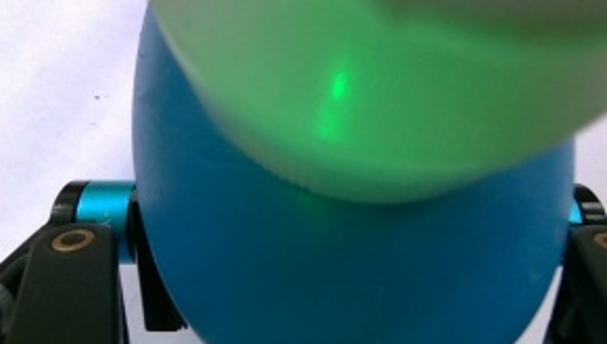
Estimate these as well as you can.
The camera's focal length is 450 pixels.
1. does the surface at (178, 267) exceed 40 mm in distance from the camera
yes
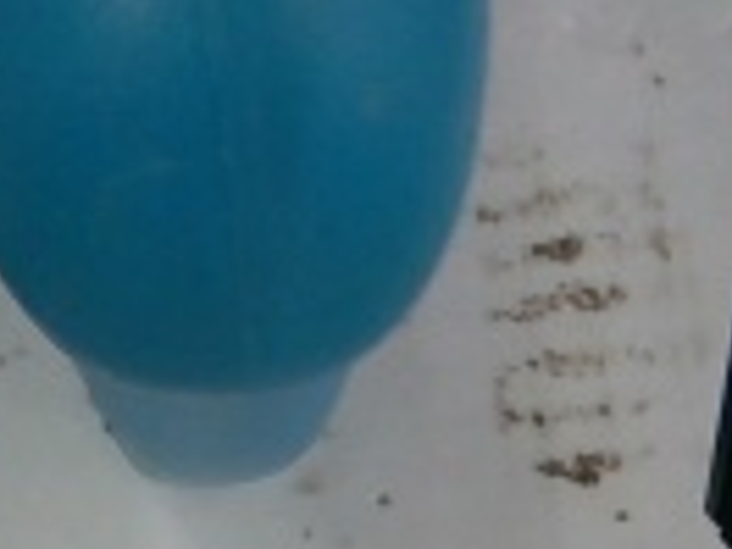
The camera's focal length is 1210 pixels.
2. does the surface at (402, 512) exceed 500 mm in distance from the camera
no
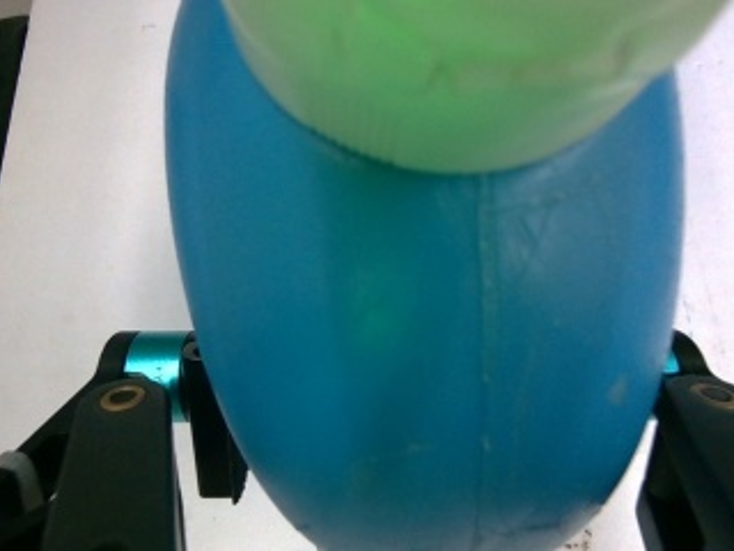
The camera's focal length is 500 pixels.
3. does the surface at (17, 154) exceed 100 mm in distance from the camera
yes
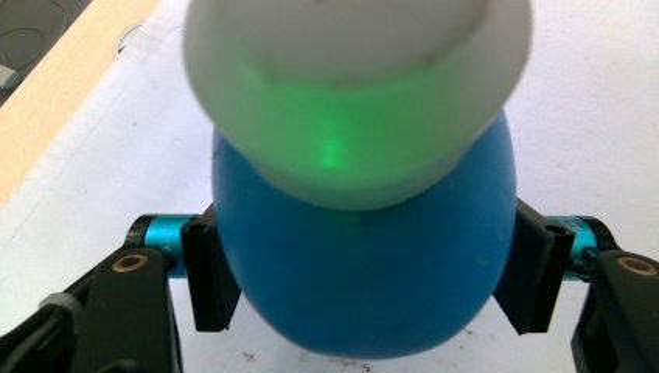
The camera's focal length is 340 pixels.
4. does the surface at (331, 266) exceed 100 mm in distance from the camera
no
